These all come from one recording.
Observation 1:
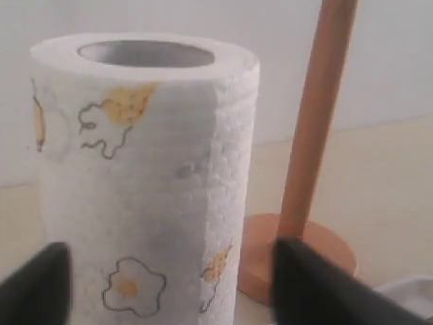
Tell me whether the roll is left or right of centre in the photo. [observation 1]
Left.
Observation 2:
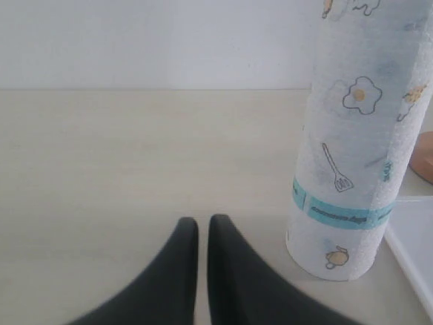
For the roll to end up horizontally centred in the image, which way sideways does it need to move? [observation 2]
Left.
